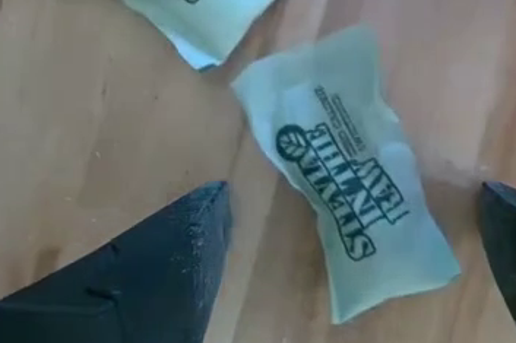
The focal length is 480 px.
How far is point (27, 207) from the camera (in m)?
0.107
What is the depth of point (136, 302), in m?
0.063
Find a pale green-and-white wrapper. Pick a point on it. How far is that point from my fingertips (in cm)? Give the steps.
Where the fingertips would meet: pixel (360, 199), depth ≈ 10.9 cm
Pale green-and-white wrapper: pixel (325, 123), depth ≈ 10.8 cm
Ahead = object depth - fingertip depth = 10.8 - 10.9 = -0.1 cm
Right of the fingertips ≈ -0.8 cm
Down from the fingertips ≈ -1.8 cm
Total distance = √(ahead² + right² + down²) = √((-0.1)² + (-0.8)² + (-1.8)²) = 2.0 cm
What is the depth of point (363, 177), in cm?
10.5
